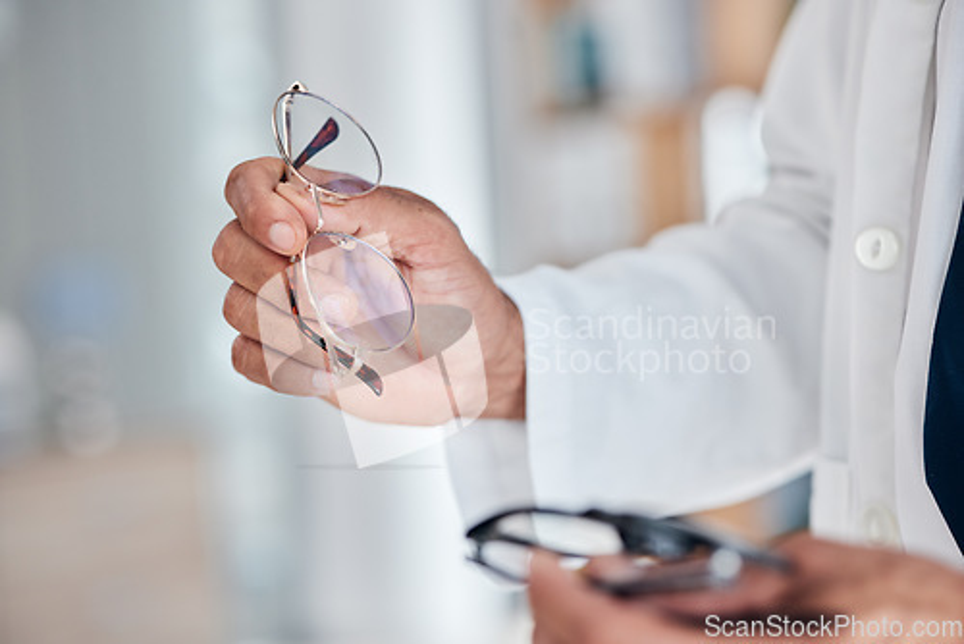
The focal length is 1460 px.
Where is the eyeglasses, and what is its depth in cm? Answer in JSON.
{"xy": [614, 550], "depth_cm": 55.1}
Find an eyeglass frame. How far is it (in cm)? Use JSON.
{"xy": [631, 544], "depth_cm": 55.0}
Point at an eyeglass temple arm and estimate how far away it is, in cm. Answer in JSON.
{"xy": [340, 353], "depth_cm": 63.8}
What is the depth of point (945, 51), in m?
0.705
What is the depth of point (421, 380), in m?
0.667
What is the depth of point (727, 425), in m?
0.847
